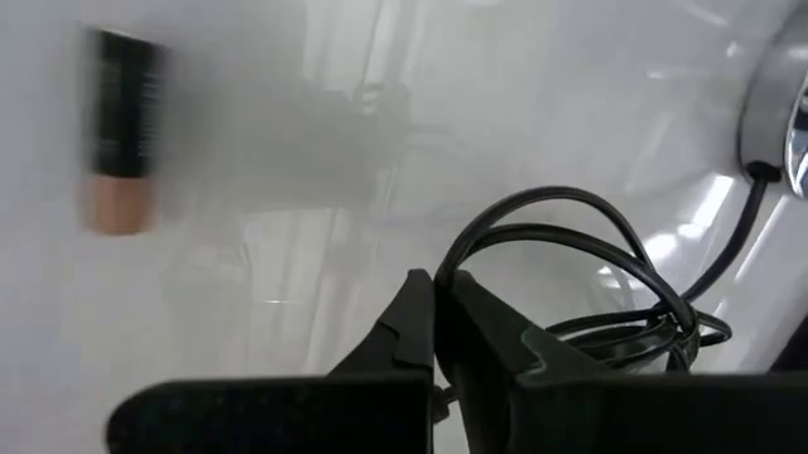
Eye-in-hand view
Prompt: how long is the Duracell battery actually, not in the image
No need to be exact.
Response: about 0.05 m

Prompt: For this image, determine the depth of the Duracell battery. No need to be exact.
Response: about 0.10 m

